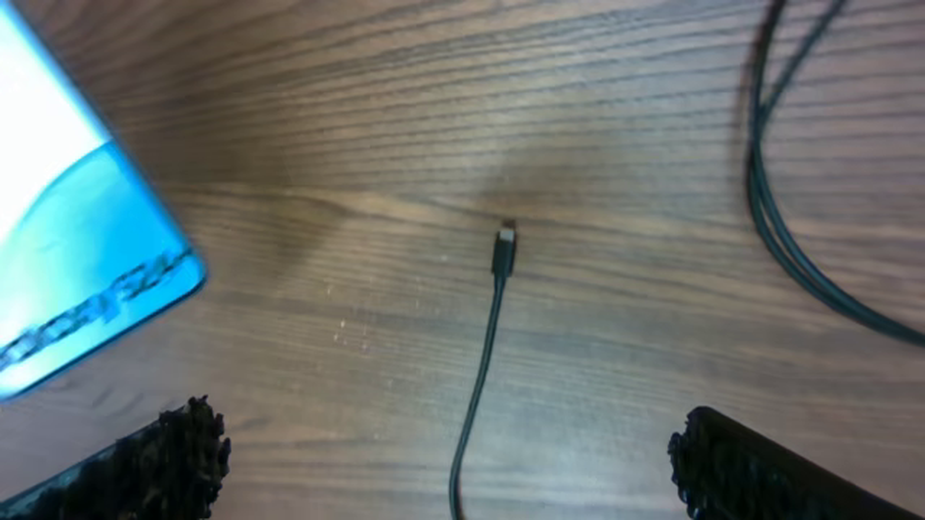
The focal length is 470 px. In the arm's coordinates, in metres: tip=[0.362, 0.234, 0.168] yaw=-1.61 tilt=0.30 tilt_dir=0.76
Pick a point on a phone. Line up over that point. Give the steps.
Phone: pixel (101, 265)
Going straight down, the gripper lands at: (528, 254)
Offset right in the image ≈ -0.130 m
Offset up in the image ≈ 0.018 m (measured parallel to the ground, though from here the point appears below the landing spot)
Image right, in the arm's axes = (cos(yaw), sin(yaw)) = (cos(-1.61), sin(-1.61)) = (-0.039, -0.999)
Image up, in the arm's axes = (-sin(yaw), cos(yaw)) = (0.999, -0.039)
Move = offset right * image right + offset up * image up = -0.130 * (-0.039, -0.999) + 0.018 * (0.999, -0.039) = (0.023, 0.129) m
New position = tip + move = (0.362, 0.234) + (0.023, 0.129) = (0.385, 0.363) m
Length of the move = sqrt(0.023^2 + 0.129^2) = 0.131 m
Lined up before the move (within 0.02 m)? 0.131 >= 0.02, so no
